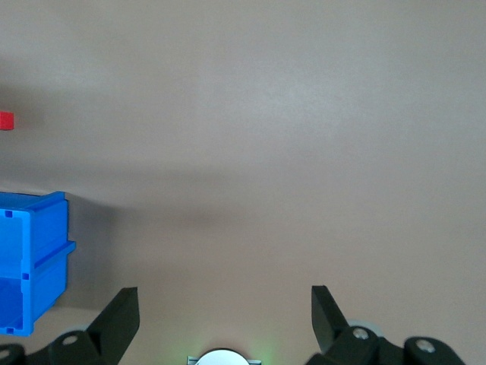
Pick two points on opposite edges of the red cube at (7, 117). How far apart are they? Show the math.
Actual span ≈ 4.0 cm
Edges: (7, 111), (7, 130)
Apparent span = 130 - 111 = 19 px
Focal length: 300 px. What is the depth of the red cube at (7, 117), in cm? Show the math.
Distance = focal length · actual span / apparent span = 300 · 4.0 / 19 = 63.2 cm
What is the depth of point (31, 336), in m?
0.727
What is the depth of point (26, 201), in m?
0.584
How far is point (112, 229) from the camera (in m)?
0.675
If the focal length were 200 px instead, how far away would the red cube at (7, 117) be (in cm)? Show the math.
Distance = focal length · actual span / apparent span = 200 · 4.0 / 19 = 42.1 cm
